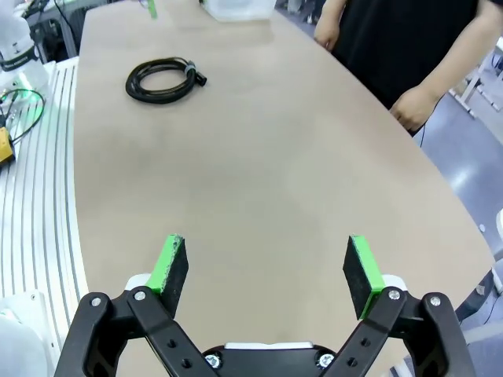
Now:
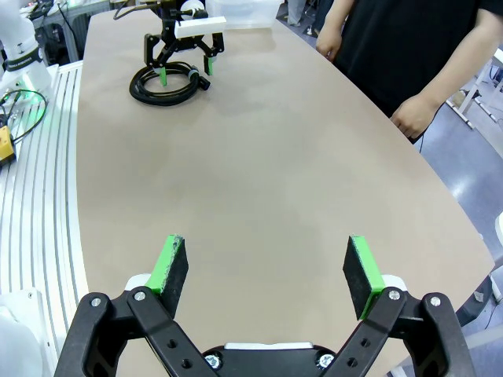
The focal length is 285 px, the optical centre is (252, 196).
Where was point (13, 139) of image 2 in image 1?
[12, 140]
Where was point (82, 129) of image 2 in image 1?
[79, 129]
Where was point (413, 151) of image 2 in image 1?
[413, 145]
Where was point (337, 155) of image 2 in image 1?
[337, 151]
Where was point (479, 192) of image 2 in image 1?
[480, 181]
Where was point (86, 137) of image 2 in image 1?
[83, 137]
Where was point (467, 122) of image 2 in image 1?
[469, 111]
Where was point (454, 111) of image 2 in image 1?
[456, 100]
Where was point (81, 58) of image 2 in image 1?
[78, 54]
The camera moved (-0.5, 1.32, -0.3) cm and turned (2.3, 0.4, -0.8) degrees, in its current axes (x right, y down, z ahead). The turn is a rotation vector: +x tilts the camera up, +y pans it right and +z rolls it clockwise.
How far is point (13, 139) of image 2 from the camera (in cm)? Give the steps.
Same point in image 1: (12, 140)
Lens distortion: too large to triangulate
Depth by eye: about 57.5 cm
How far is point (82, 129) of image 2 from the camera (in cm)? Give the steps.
Same point in image 1: (79, 129)
Lens distortion: too large to triangulate
Depth by eye: about 42.2 cm
